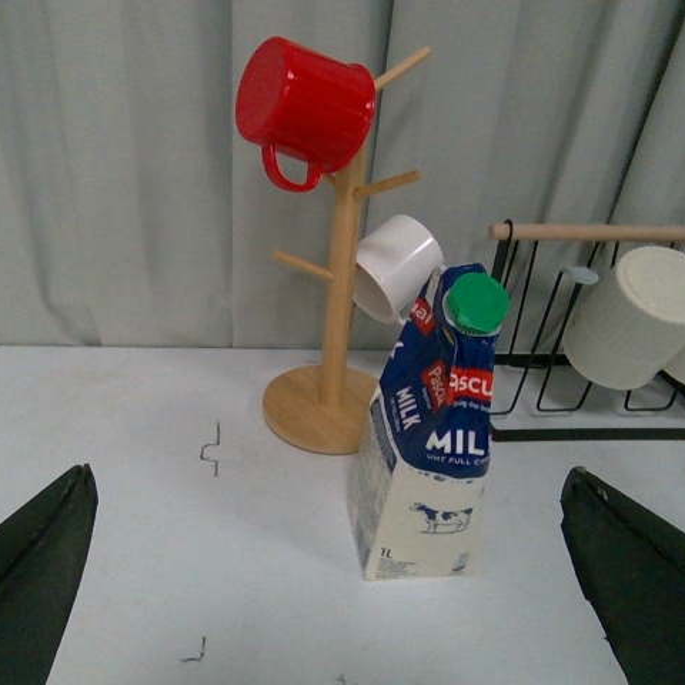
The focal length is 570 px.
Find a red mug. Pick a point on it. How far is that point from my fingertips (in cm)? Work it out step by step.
Where the fingertips would meet: pixel (316, 471), depth ≈ 10.2 cm
Red mug: pixel (303, 103), depth ≈ 34.4 cm
Forward = object depth - fingertip depth = 34.4 - 10.2 = 24.2 cm
Right of the fingertips ≈ 1.3 cm
Down from the fingertips ≈ -17.1 cm
Total distance = √(forward² + right² + down²) = √(24.2² + 1.3² + (-17.1)²) = 29.7 cm
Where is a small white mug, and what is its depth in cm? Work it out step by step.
Pixel: (398, 257)
Edge pixels: (363, 310), (420, 222)
Apparent size = √((420 - 363)² + (310 - 222)²) = 105 px
True size ≈ 8.7 cm
Distance = focal length · true size / apparent size = 570 · 8.7 / 105 = 47.2 cm
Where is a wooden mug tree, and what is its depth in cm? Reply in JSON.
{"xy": [316, 406], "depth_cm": 51.6}
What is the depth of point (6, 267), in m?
0.545
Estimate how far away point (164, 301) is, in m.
0.576
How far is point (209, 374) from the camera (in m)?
0.587
